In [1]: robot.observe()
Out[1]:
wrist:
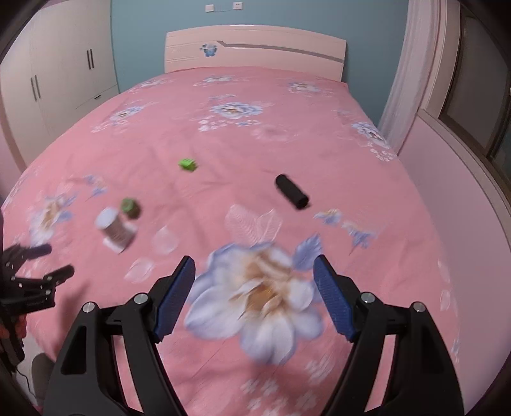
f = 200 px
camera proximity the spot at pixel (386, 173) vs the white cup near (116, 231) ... The white cup near (116, 231).
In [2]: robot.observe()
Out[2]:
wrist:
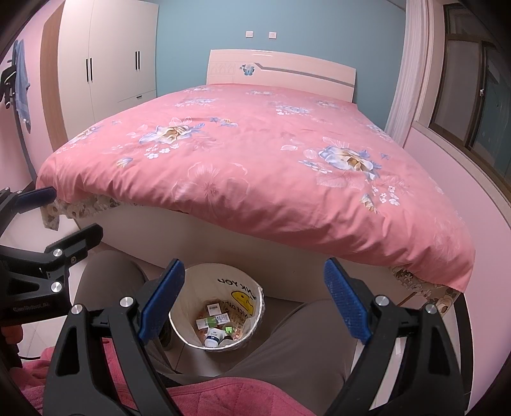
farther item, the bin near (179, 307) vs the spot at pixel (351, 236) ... The bin near (179, 307).
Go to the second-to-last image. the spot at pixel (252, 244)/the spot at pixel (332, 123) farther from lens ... The spot at pixel (332, 123).
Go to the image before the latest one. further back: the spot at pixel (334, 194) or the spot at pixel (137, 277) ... The spot at pixel (334, 194).
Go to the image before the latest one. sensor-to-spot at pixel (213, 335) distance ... 22.5 cm.
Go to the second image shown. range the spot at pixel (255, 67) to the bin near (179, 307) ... 240.9 cm.
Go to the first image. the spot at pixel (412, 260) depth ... 30.1 cm.
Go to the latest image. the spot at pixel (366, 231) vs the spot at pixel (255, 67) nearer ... The spot at pixel (366, 231).
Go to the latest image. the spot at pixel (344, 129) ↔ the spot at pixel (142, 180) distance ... 91.0 cm.
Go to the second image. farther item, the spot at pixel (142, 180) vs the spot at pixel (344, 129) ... The spot at pixel (344, 129).
